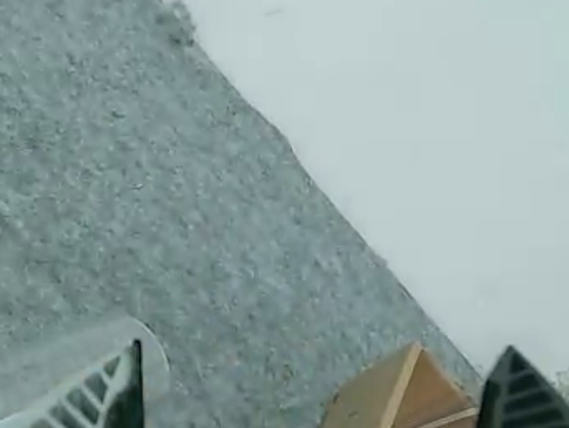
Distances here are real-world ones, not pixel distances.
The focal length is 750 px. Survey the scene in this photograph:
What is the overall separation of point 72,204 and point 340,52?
228 millimetres

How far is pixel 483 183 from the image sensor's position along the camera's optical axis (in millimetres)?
487

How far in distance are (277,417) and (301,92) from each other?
0.789 feet

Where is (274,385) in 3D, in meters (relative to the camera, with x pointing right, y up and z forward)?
(-0.005, -0.083, 0.359)

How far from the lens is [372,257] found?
0.515m

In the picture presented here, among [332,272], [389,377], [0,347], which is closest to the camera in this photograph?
[0,347]

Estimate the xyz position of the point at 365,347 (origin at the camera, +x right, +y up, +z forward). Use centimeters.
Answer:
(4.8, -7.9, 44.1)

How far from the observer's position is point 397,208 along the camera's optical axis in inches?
20.13

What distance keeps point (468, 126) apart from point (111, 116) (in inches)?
8.71

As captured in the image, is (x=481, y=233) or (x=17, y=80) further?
(x=481, y=233)

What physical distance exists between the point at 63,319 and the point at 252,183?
0.631 ft

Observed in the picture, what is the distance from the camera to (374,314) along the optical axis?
471mm

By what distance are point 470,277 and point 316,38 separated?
0.188 metres

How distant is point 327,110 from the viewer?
0.507m

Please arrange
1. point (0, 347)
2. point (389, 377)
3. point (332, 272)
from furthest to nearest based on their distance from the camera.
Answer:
point (332, 272) → point (389, 377) → point (0, 347)

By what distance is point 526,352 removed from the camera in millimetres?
512

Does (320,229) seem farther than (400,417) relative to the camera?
Yes

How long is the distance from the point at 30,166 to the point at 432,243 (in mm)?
281

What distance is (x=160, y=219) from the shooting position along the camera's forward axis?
374 millimetres

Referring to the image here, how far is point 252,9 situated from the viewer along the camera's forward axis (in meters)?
0.503

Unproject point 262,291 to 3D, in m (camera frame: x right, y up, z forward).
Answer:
(-0.012, -0.042, 0.401)

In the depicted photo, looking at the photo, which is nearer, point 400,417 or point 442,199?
point 400,417

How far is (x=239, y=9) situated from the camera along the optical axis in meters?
0.506
